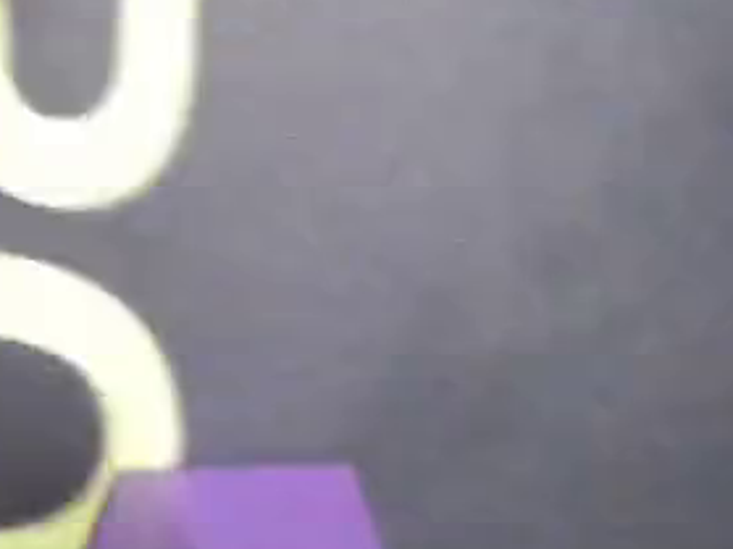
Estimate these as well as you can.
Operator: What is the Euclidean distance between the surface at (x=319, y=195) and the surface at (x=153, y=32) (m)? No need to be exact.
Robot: I'd say 0.02 m.
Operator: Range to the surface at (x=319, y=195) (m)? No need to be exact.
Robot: It's roughly 0.08 m from the lens.
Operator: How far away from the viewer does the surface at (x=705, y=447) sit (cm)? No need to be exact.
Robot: The camera is 9 cm from the surface at (x=705, y=447).
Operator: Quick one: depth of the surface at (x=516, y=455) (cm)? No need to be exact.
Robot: I'd say 9 cm.
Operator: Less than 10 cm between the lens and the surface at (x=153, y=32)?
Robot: yes
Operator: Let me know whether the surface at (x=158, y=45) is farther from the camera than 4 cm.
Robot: yes
